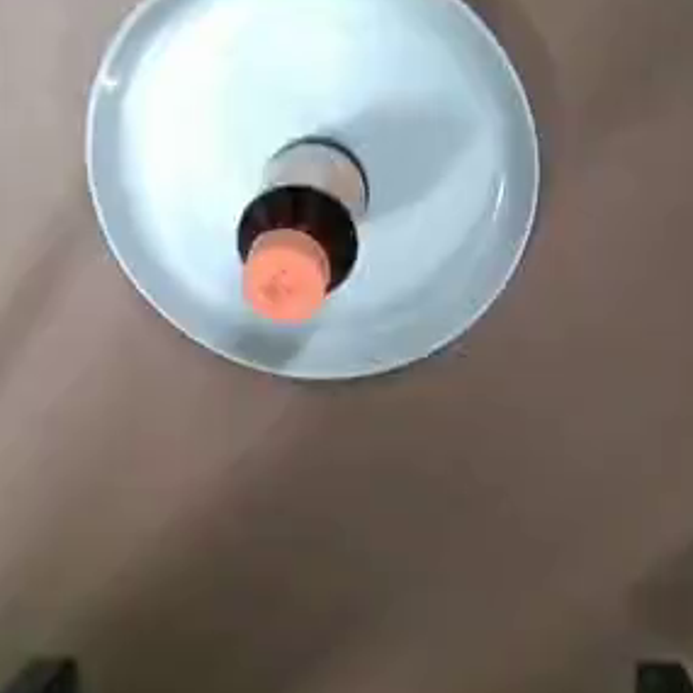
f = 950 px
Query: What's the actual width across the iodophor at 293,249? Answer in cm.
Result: About 4.2 cm across.
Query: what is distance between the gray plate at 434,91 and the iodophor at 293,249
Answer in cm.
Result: 10.7 cm or so.
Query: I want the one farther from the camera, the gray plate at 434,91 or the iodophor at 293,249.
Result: The more distant is the gray plate.
